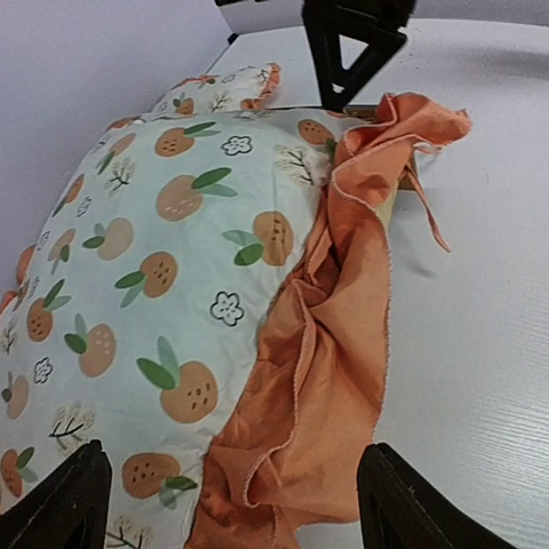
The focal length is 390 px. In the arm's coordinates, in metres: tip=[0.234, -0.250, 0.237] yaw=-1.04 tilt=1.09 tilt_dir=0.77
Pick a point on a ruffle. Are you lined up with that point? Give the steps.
Ruffle: pixel (317, 378)
Going straight down, the gripper lands at: (341, 480)
Error right in the image ≈ -0.005 m
Error up in the image ≈ 0.062 m
Image right, in the arm's axes = (cos(yaw), sin(yaw)) = (cos(-1.04), sin(-1.04)) = (0.506, -0.862)
Image up, in the arm's axes = (-sin(yaw), cos(yaw)) = (0.862, 0.506)
Move = error right * image right + error up * image up = -0.005 * (0.506, -0.862) + 0.062 * (0.862, 0.506) = (0.051, 0.036) m
Goal = tip + move = (0.234, -0.250) + (0.051, 0.036) = (0.285, -0.214) m
Distance to move = sqrt(0.051^2 + 0.036^2) = 0.062 m
Lined up (within 0.02 m)? 0.062 >= 0.02, so no
